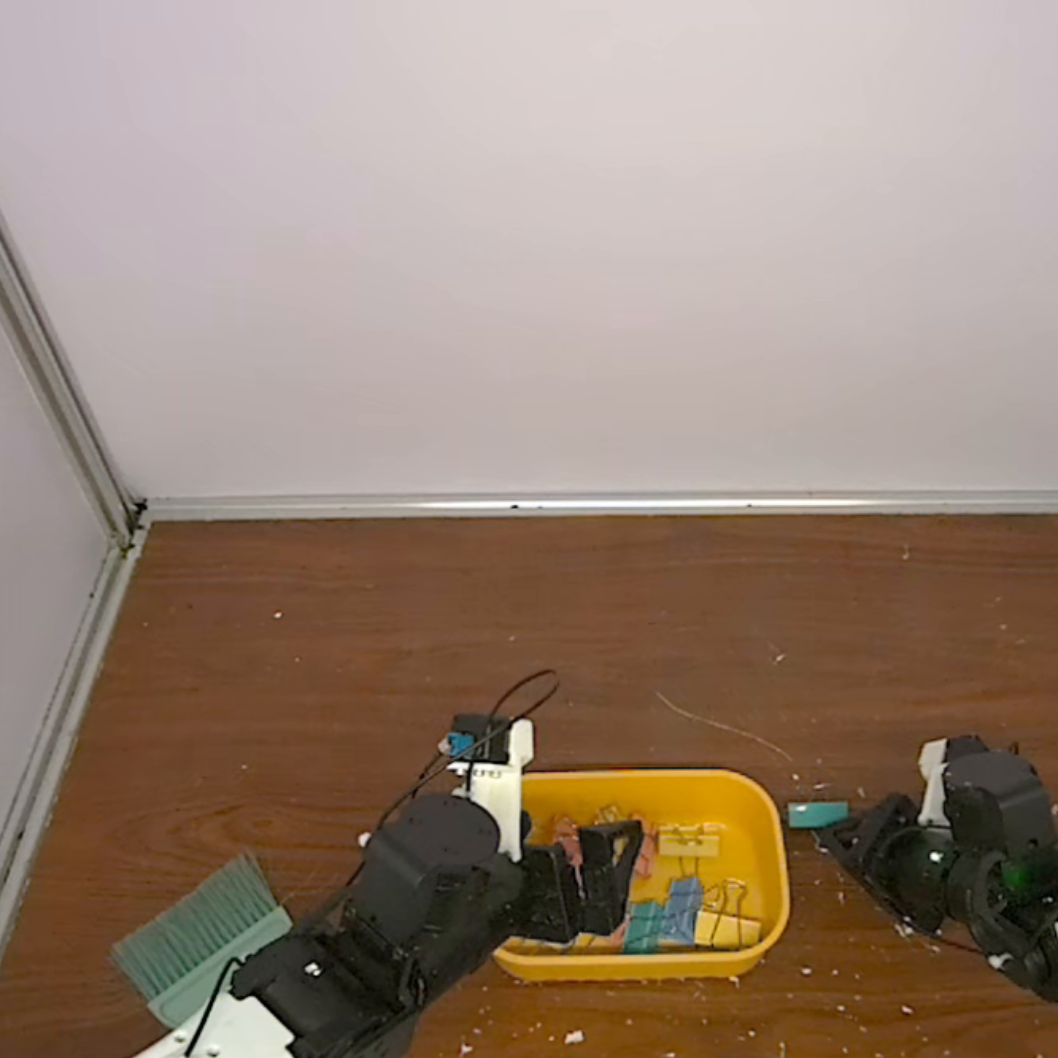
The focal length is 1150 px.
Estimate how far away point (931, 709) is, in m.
1.088
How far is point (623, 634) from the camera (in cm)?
113.3
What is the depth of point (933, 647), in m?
1.114
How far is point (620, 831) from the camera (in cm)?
75.4
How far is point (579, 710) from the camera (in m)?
1.075
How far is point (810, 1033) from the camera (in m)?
0.877
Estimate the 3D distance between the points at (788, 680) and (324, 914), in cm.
57.9
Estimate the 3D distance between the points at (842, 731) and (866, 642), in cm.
10.6
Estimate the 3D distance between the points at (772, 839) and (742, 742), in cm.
15.2
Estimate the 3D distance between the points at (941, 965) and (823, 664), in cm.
30.4
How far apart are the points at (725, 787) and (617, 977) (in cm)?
17.3
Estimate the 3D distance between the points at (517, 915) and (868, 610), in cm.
58.4
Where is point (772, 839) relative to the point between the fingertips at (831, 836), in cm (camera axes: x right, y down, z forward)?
-5.4, -0.5, -3.7
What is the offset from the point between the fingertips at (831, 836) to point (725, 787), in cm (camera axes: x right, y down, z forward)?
-8.9, -4.2, -0.9
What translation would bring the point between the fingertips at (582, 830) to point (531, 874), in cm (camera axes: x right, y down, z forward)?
-3.0, 0.9, -9.9
